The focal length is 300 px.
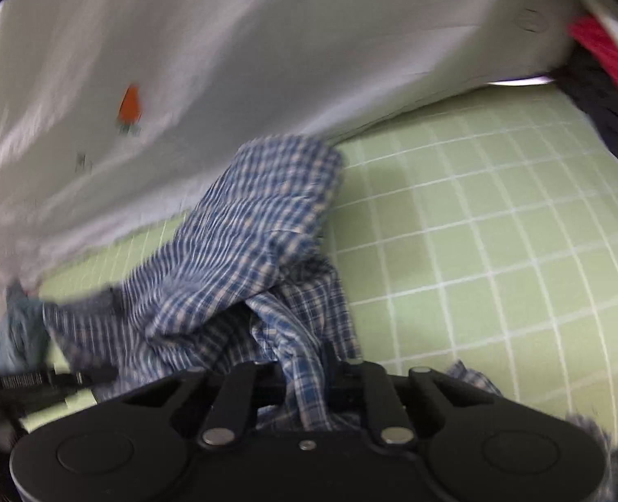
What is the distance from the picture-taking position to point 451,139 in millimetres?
261

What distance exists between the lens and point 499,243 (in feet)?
0.65

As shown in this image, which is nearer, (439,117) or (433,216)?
(433,216)

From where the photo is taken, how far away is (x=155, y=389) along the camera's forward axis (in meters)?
0.07

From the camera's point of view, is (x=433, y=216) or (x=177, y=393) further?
(x=433, y=216)

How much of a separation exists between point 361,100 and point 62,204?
0.50 meters

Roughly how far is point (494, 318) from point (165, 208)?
1.329 ft

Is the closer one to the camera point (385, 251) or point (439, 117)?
point (385, 251)

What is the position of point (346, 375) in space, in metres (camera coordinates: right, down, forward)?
(0.012, 0.040, 0.091)

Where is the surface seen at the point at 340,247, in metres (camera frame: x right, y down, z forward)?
(0.027, -0.003, 0.255)

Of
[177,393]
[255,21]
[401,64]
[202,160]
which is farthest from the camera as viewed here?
[202,160]

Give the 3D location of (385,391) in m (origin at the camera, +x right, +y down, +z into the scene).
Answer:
(0.021, 0.037, 0.073)

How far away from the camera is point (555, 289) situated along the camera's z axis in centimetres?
16.4

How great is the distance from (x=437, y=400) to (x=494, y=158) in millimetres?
250

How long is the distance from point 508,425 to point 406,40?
279 mm

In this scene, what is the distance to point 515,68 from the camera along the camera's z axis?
216 mm

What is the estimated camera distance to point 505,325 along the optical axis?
0.17m

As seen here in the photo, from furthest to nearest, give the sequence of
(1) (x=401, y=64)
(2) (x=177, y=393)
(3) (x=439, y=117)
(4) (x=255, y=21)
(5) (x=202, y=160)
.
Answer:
(5) (x=202, y=160), (3) (x=439, y=117), (1) (x=401, y=64), (4) (x=255, y=21), (2) (x=177, y=393)

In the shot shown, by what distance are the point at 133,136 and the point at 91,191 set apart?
0.16 metres

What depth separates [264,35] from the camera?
206 mm

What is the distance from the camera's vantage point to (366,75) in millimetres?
249

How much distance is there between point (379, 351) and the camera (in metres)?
0.20

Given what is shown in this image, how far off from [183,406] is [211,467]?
2.5 cm
